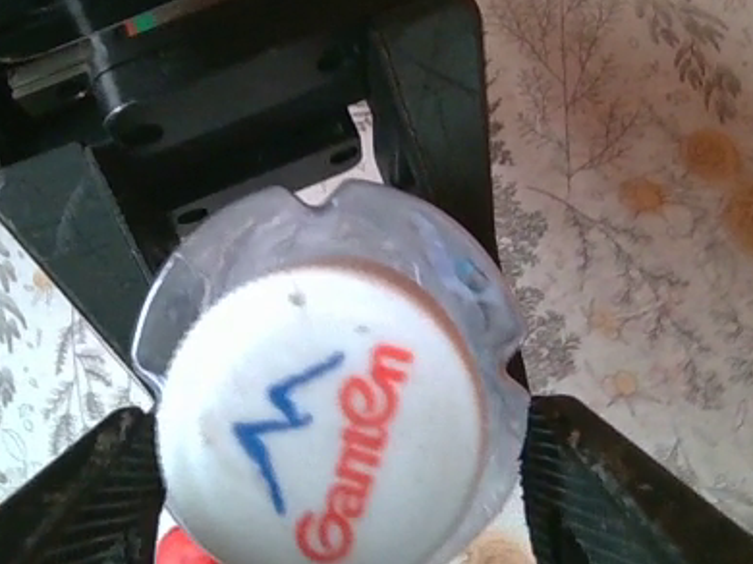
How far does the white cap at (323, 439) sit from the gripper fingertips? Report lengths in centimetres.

2.8 cm.

